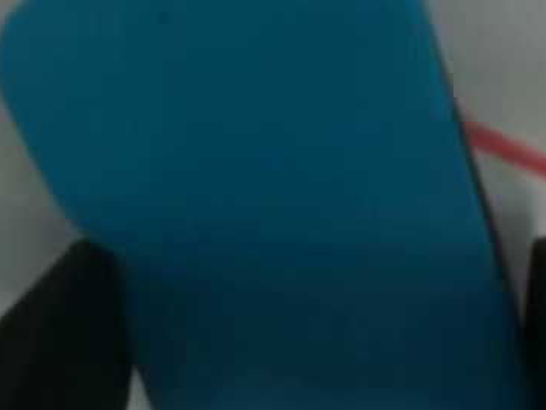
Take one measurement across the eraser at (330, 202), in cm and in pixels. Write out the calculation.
Real size ≈ 4.2 cm
Opposite edges: (119, 267), (471, 159)
Size in the image = sqrt((471 - 119)^2 + (267 - 159)^2) = 368 px
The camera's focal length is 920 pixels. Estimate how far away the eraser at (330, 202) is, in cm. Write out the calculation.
Depth = focal length * real size / size in the image = 920 * 4.2 / 368 = 10.5 cm
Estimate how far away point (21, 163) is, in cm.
12.0
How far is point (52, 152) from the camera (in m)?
0.106
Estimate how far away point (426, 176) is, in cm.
10.3
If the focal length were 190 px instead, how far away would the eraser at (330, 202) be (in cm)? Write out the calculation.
Depth = focal length * real size / size in the image = 190 * 4.2 / 368 = 2.2 cm
